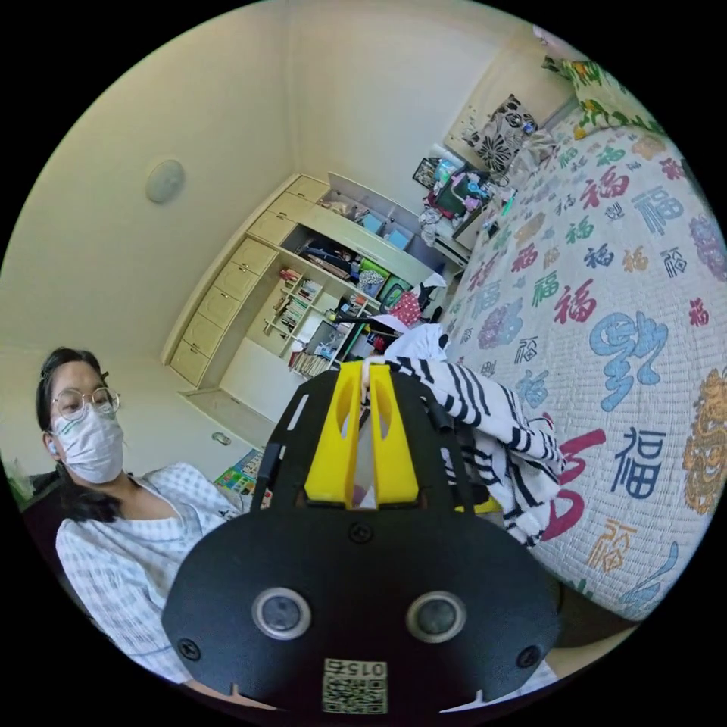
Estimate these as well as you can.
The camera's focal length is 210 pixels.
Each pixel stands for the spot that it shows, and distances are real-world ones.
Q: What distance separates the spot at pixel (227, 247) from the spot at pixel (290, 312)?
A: about 1.09 m
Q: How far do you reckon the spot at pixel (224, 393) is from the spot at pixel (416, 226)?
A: about 3.16 m
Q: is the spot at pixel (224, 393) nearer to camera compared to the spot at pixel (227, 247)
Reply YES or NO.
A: NO
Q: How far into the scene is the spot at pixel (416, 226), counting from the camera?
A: about 2.10 m
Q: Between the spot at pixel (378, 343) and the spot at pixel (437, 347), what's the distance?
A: about 1.74 m
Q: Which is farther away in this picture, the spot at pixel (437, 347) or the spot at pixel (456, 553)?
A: the spot at pixel (437, 347)
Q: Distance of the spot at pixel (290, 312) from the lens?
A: about 2.44 m
